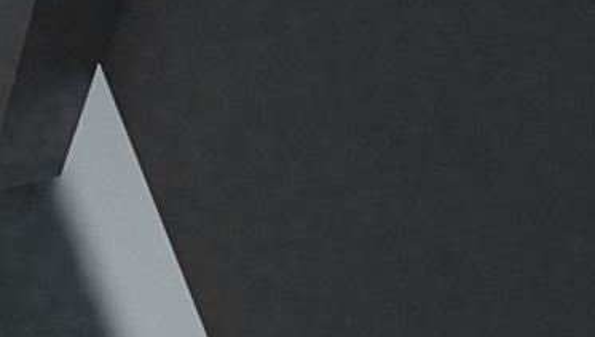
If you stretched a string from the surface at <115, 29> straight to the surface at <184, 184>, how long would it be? around 5.2 centimeters
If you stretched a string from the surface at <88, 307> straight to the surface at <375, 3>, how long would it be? around 24.0 centimeters
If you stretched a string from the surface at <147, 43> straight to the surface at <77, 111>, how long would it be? around 6.7 centimeters
